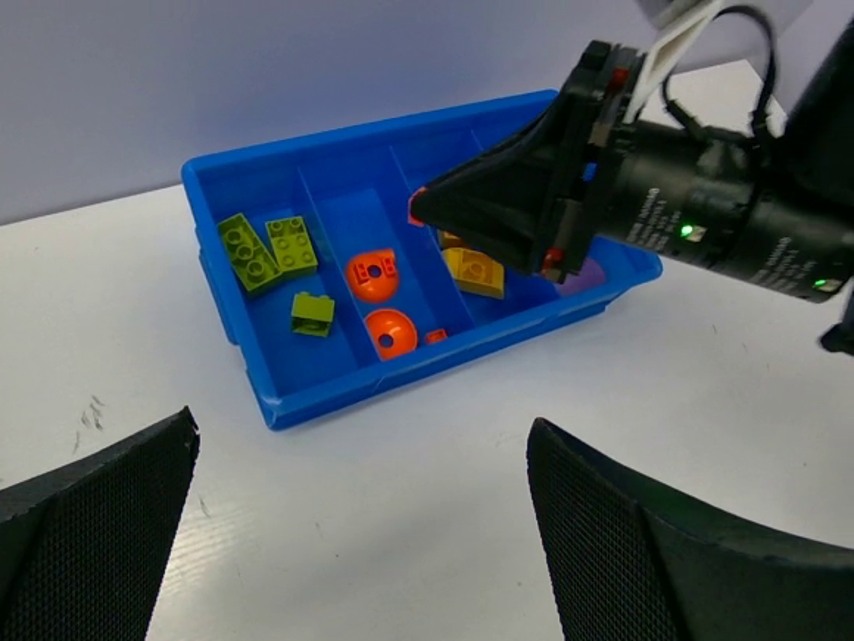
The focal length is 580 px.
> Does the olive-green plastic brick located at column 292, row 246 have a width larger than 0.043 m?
No
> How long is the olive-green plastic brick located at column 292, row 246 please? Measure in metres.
0.052 m
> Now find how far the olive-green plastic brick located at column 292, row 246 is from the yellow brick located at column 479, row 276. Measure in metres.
0.166 m
